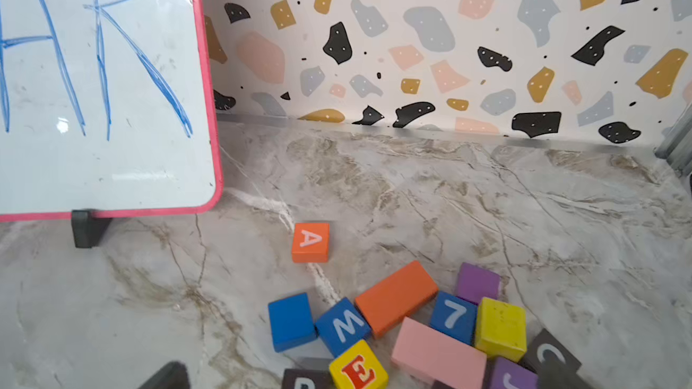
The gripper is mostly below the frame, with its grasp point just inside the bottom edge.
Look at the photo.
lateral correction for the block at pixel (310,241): left
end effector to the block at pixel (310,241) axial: 7.2 inches
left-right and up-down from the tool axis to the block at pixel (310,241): left by 1.9 inches and down by 3.6 inches
